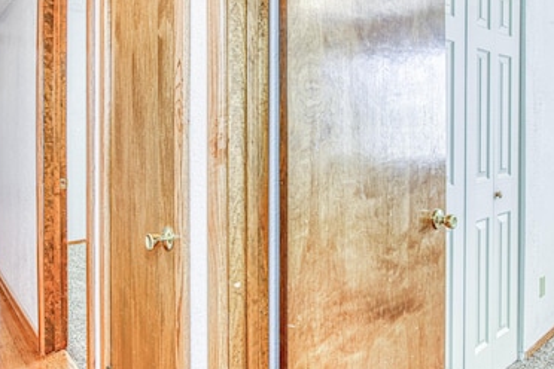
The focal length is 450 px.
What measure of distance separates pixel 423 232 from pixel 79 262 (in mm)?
3516

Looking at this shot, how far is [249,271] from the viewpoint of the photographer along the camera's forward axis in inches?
37.4

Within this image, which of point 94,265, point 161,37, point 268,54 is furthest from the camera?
point 94,265

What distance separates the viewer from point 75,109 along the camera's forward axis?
4425 mm

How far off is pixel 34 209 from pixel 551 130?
2.72 metres

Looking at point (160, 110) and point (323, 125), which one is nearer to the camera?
point (323, 125)

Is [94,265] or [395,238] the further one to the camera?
[94,265]

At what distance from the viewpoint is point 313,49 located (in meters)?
0.93

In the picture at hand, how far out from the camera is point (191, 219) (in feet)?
3.40

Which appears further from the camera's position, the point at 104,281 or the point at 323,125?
the point at 104,281

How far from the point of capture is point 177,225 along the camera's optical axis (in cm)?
108

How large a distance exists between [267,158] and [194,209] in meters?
0.21

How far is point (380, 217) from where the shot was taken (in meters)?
1.12

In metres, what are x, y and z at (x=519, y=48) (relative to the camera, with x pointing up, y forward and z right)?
(0.63, 2.04, 1.12)

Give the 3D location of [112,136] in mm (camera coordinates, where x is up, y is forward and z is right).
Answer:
(166, 1495, -554)

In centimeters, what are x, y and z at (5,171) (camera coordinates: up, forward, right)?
(10, 318, -193)

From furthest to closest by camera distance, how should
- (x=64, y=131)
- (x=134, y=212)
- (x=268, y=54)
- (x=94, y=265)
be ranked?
(x=64, y=131)
(x=94, y=265)
(x=134, y=212)
(x=268, y=54)

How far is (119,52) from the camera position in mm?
1430

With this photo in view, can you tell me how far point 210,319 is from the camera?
3.19ft

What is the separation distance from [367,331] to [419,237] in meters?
0.30

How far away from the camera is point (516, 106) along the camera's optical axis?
206 cm

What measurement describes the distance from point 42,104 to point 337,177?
188 centimetres

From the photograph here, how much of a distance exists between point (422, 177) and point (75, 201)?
4.07 metres
